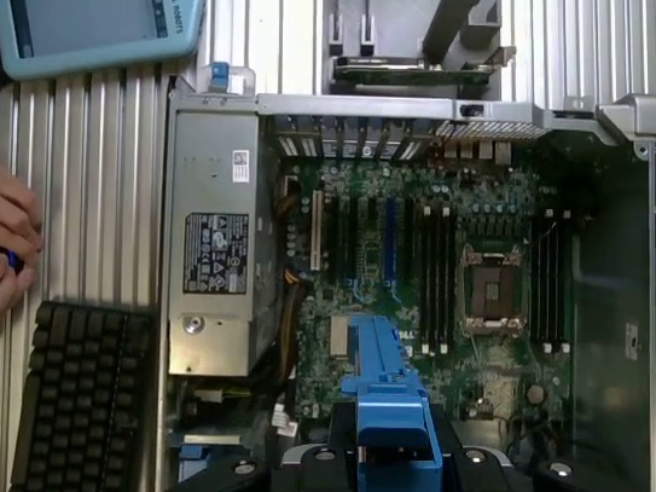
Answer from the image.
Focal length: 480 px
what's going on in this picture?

a robot's blue gripper is hovering over an open computer case with its green circuit board showing, and a person's hand is off to the left.

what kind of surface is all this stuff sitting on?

it's on a ridged, silvery metal tabletop.

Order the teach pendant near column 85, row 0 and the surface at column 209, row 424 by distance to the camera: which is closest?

surface at column 209, row 424

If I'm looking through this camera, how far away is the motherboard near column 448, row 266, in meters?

0.523

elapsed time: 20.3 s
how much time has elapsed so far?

20.3 seconds have elapsed.

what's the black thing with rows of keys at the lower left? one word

keyboard

